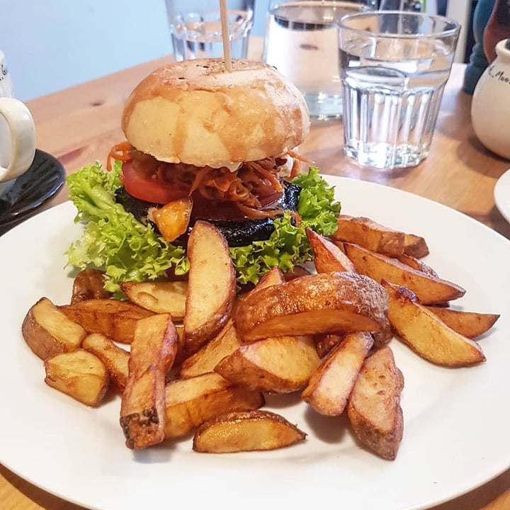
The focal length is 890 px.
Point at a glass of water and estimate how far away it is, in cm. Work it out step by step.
Location: (392, 83)
Edge pixels: (381, 167), (404, 13)
Apparent size = √((404 - 381)² + (167 - 13)²) = 156 px
Physical size ≈ 11.3 cm
Distance = focal length · physical size / apparent size = 890 · 11.3 / 156 = 64.5 cm
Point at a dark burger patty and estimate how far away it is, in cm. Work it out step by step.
Location: (224, 227)
Edge pixels: (117, 201), (297, 210)
Apparent size = √((297 - 117)² + (210 - 201)²) = 180 px
Physical size ≈ 9.8 cm
Distance = focal length · physical size / apparent size = 890 · 9.8 / 180 = 48.5 cm
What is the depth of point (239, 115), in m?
0.462
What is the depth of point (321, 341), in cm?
41.3
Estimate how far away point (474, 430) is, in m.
0.379
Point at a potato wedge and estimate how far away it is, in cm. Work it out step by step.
Location: (313, 307)
Edge pixels: (234, 317), (387, 297)
Apparent size = √((387 - 234)² + (317 - 297)²) = 154 px
Physical size ≈ 6.9 cm
Distance = focal length · physical size / apparent size = 890 · 6.9 / 154 = 39.9 cm
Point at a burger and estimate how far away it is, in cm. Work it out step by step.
Location: (204, 176)
Edge pixels: (68, 252), (308, 129)
Apparent size = √((308 - 68)² + (252 - 129)²) = 270 px
Physical size ≈ 14.7 cm
Distance = focal length · physical size / apparent size = 890 · 14.7 / 270 = 48.5 cm
